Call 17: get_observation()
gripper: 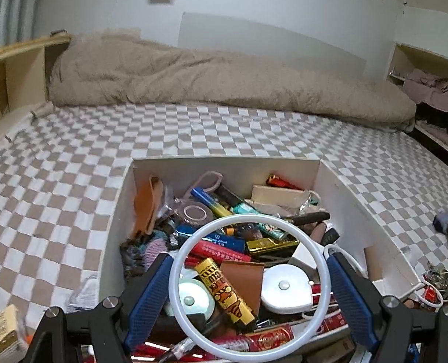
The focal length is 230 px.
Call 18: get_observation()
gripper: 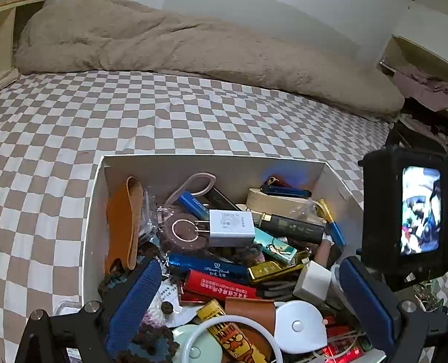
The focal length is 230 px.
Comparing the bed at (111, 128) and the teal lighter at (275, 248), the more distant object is the bed.
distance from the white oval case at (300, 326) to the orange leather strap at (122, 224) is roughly 19.4 centimeters
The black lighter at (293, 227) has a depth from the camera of 25.7 centimeters.
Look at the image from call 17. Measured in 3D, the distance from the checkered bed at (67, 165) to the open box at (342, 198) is 57.2 centimeters.
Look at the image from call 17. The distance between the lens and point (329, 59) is 111.7 centimeters.
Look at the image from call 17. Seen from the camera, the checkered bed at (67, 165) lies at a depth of 44.1 centimeters.
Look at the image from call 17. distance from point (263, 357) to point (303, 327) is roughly 12.8 centimeters
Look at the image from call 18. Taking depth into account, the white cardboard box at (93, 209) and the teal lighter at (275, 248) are 18.6 centimeters apart.
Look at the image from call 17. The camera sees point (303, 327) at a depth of 17.2 centimeters.
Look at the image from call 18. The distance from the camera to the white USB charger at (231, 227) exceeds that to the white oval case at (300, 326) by 6.3 centimeters.
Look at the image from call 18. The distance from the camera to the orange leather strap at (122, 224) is 20.6 centimeters.
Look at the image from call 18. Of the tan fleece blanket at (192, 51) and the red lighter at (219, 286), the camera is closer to the red lighter.
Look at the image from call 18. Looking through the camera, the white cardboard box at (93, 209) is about 17.6 centimeters away.
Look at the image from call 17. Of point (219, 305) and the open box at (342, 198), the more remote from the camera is the open box at (342, 198).
